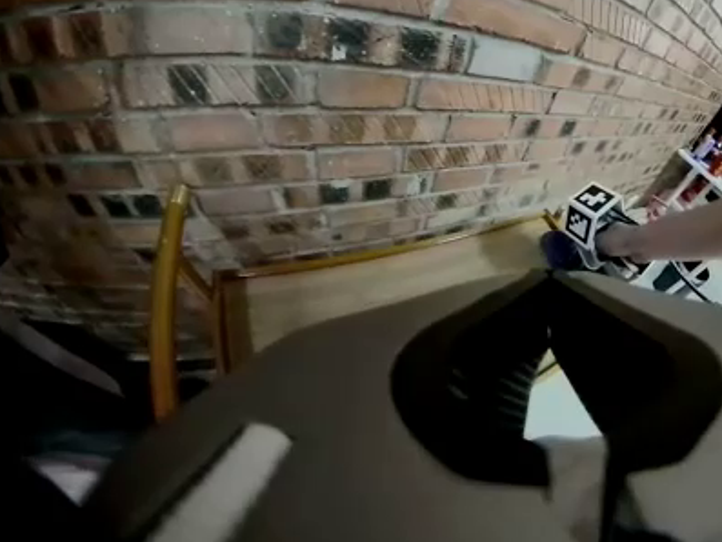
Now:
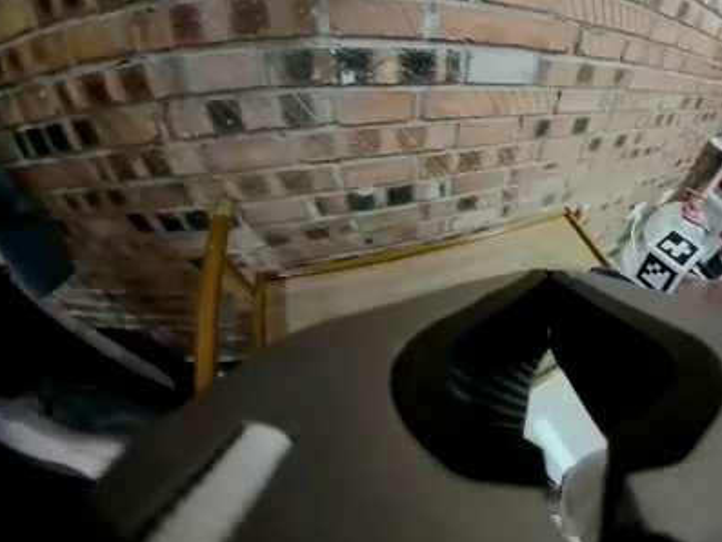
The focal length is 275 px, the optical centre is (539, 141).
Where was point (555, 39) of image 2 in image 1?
[560, 38]
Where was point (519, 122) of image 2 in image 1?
[511, 120]
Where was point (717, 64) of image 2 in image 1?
[695, 80]
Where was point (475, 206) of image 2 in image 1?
[453, 204]
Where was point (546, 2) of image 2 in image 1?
[559, 0]
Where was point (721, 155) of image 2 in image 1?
[686, 166]
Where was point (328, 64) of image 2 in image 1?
[318, 35]
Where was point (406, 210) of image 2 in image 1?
[381, 205]
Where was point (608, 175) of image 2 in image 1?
[584, 179]
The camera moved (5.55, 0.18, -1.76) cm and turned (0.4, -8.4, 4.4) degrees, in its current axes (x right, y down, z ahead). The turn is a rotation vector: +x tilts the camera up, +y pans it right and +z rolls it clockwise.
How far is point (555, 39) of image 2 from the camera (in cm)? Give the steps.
In image 1: (560, 38)
Lens distortion: small
With the camera's turn undone = (560, 38) rotated by (-0.4, 8.4, -4.4) degrees = (593, 35)
Disparity in x = 593 - 555 = 38 px
Pixels from centre = 593 - 539 = 54 px
Depth = (focal length * move right - pixels from centre * move ahead) / disparity = (275 * 5.55 - 54 * (-1.76)) / 38 = (1526.25 - (-95.04)) / 38 = 1621.29 / 38 = 42.7 cm
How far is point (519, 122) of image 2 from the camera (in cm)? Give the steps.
In image 1: (511, 120)
Lens distortion: small
With the camera's turn undone = (511, 120) rotated by (-0.4, 8.4, -4.4) degrees = (550, 123)
Disparity in x = 550 - 519 = 31 px
Pixels from centre = 550 - 539 = 11 px
Depth = (focal length * move right - pixels from centre * move ahead) / disparity = (275 * 5.55 - 11 * (-1.76)) / 31 = (1526.25 - (-19.36)) / 31 = 1545.61 / 31 = 49.9 cm
